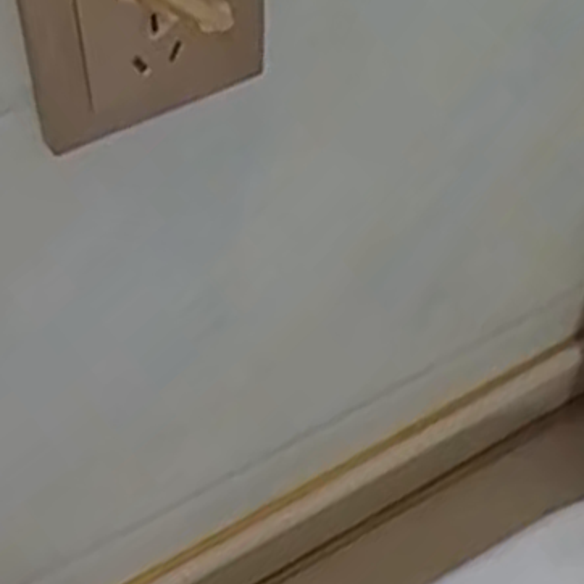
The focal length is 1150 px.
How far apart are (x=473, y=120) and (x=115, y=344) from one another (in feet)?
0.630

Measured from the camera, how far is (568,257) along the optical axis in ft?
2.211

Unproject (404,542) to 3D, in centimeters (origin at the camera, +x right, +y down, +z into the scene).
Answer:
(7.3, 16.3, 74.6)

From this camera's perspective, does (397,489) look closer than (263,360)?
No

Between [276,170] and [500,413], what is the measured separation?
1.093ft

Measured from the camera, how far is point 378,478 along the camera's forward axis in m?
0.715

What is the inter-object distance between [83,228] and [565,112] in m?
0.262

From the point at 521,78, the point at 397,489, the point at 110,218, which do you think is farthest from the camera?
the point at 397,489

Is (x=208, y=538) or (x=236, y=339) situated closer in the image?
(x=236, y=339)

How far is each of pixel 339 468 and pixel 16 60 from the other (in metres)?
0.388

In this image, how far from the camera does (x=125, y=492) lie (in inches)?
22.83

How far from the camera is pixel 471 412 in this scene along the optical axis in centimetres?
72.9

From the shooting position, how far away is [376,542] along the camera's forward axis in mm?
739

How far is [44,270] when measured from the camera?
43.6 centimetres

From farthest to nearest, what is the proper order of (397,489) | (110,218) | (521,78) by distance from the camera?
1. (397,489)
2. (521,78)
3. (110,218)

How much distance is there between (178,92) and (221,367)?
0.182 metres

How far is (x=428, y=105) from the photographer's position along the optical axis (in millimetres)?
499

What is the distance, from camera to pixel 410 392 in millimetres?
684

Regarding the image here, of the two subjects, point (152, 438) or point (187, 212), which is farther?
point (152, 438)

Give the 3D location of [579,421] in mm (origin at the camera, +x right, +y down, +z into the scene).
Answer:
(193, 87, 778)

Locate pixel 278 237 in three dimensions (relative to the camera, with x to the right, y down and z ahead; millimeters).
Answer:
(-6, -24, 507)

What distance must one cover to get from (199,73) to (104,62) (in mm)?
41

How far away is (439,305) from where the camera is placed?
2.099 ft
